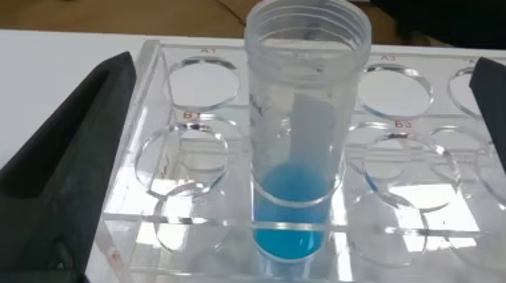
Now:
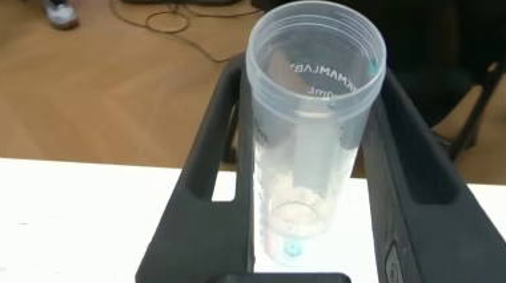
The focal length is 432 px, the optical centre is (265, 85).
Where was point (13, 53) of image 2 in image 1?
[41, 15]
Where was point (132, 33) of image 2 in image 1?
out of view
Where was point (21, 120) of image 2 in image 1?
hidden
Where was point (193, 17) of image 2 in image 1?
out of view
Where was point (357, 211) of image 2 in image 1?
out of view
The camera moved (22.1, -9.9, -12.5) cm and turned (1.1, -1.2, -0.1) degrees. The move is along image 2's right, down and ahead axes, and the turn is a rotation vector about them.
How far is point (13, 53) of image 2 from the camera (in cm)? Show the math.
In image 1: (41, 15)
Lens distortion: small
Without the rotation = (41, 15) rotated by (-1.1, 1.2, 0.1) degrees = (53, 24)
Shift in x = 53 - 13 = 40 px
Pixels from centre = 53 - 265 = -212 px
Depth = (focal length × move right - pixels from centre × move ahead) / shift = (432 × 22.1 - (-212) × (-12.5)) / 40 = (9547.2 - 2650) / 40 = 6897.2 / 40 = 172.4 cm
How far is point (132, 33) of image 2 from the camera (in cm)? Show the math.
In image 1: out of view, so can't triangulate
Estimated depth ≈ 180.5 cm
